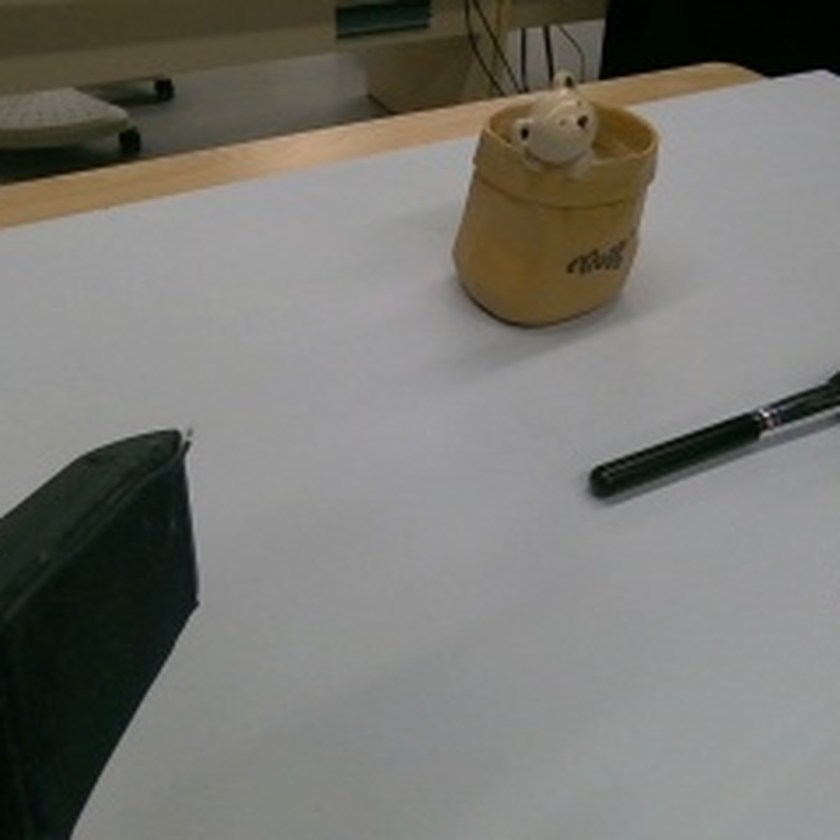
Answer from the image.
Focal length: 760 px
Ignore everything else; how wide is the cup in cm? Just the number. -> 7.5
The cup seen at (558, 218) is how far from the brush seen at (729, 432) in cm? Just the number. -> 10.9
